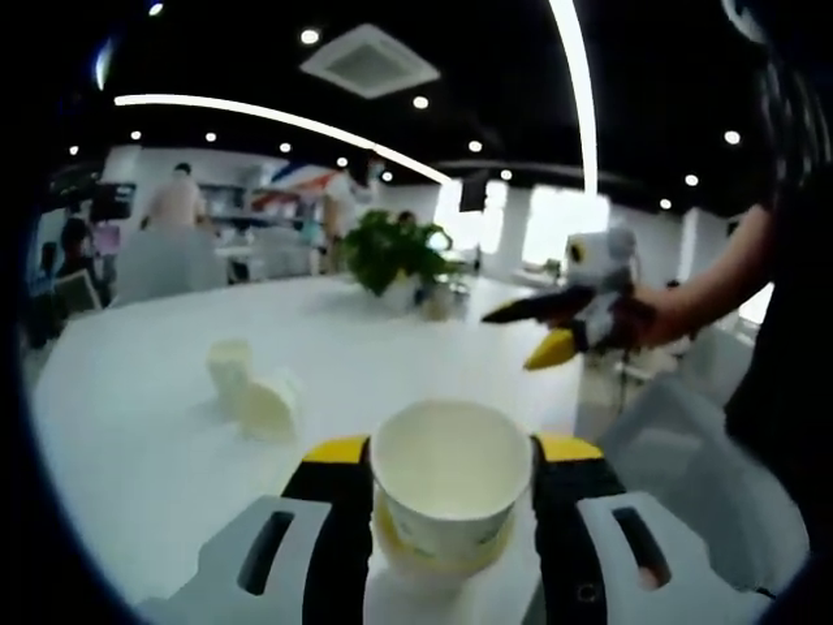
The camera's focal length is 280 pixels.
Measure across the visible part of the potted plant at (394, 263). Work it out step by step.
Actual size ≈ 21.6 cm
Endpoints: (386, 292), (406, 221)
Apparent size = √((406 − 386)² + (292 − 221)²) = 74 px
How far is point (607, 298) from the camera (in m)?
0.266
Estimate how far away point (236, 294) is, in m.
0.768
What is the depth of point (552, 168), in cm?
406.0
